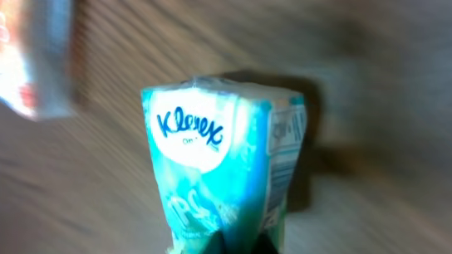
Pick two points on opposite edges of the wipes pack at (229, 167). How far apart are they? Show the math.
Physical size ≈ 5.2 cm
Opposite edges: (156, 179), (296, 158)
Apparent size = sqrt((296 - 156)^2 + (179 - 158)^2) = 142 px
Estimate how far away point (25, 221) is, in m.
0.219
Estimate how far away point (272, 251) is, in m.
0.076
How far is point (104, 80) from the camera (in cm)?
14.5
